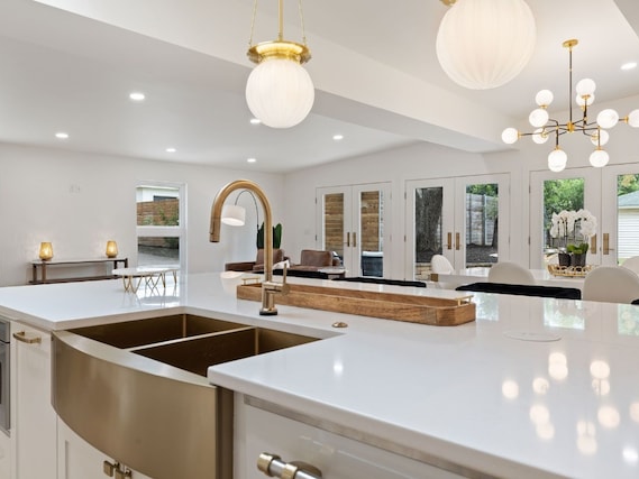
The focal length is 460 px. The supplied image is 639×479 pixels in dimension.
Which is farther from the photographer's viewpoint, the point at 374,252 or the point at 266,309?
the point at 374,252

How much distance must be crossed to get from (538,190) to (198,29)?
5.08m

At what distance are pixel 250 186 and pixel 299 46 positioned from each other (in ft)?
1.90

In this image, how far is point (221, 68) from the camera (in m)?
2.88

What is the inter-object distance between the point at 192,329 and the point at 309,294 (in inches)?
17.7

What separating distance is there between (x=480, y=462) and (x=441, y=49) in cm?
135

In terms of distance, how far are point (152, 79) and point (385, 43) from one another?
80.2 inches

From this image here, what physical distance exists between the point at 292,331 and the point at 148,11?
1.99m

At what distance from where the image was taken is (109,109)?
481 centimetres

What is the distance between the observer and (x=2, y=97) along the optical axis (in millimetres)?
4296

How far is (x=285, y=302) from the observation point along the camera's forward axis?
164 cm

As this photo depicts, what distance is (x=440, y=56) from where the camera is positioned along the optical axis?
1583 millimetres

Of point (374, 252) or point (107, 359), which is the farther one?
point (374, 252)

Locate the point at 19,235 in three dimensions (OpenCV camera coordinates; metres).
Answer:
(-3.96, -0.06, 6.14)

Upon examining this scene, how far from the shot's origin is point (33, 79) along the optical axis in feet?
12.9

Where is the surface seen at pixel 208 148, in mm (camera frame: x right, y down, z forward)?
(-1631, -1335, 6795)

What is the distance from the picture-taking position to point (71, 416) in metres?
1.25

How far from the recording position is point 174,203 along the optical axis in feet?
26.1

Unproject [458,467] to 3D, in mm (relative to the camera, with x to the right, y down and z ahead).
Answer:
(179, 292, 592)

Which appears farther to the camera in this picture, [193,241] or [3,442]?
[193,241]

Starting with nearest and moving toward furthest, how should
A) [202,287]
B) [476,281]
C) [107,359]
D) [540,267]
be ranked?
[107,359]
[202,287]
[476,281]
[540,267]

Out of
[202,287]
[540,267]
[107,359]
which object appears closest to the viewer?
[107,359]

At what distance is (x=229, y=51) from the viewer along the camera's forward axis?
2.78 m
